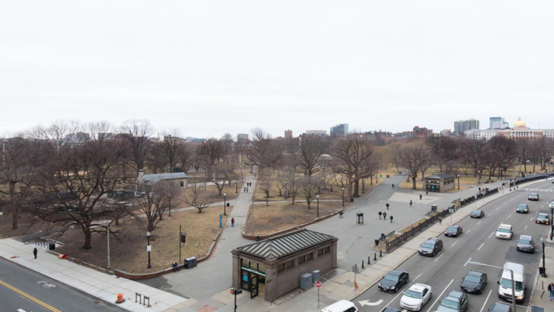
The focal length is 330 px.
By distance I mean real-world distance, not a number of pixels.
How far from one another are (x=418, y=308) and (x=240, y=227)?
81.6ft

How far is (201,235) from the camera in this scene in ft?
120

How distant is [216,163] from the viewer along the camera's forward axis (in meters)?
73.4

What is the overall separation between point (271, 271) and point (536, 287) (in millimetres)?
18625

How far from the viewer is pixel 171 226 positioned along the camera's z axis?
134ft

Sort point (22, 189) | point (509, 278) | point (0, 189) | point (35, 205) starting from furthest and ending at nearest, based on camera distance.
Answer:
1. point (0, 189)
2. point (22, 189)
3. point (35, 205)
4. point (509, 278)

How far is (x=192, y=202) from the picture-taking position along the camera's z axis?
2051 inches

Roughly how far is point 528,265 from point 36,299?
3725 centimetres

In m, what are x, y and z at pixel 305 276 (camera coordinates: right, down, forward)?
(2.05, 8.65, 23.64)

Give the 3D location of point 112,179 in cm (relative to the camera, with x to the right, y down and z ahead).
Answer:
(-1806, 259, 3631)

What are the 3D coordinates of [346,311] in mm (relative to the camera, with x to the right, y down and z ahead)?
(3896, 8654, 18422)

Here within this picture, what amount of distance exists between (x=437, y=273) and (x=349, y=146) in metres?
40.3

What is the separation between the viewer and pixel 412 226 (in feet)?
135

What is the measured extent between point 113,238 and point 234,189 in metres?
37.6

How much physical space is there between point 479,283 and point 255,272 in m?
15.3

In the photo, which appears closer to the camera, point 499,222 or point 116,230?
point 116,230

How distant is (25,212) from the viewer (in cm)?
3322

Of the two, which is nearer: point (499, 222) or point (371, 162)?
point (499, 222)

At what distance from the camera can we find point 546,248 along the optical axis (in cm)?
3192

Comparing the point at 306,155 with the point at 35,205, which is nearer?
the point at 35,205

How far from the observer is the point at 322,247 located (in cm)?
2611

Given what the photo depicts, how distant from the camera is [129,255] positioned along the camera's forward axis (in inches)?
1205

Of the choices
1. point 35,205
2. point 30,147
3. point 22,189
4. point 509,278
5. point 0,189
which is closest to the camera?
point 509,278
